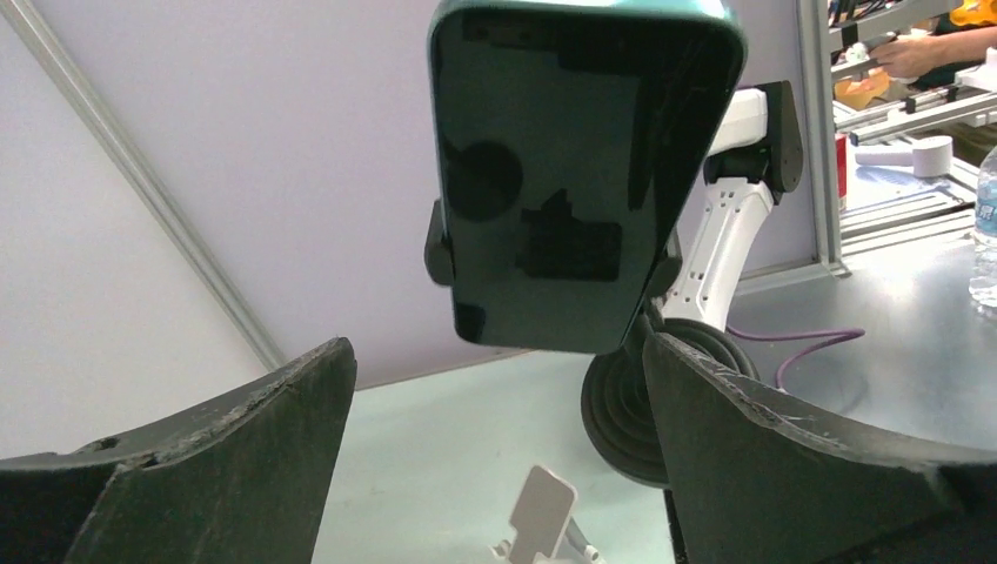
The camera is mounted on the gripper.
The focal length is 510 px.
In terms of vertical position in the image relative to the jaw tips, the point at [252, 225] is further up.
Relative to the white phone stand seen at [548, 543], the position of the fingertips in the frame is higher.
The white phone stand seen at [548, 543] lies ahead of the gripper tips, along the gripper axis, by 0.024m.
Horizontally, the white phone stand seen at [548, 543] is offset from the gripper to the right.
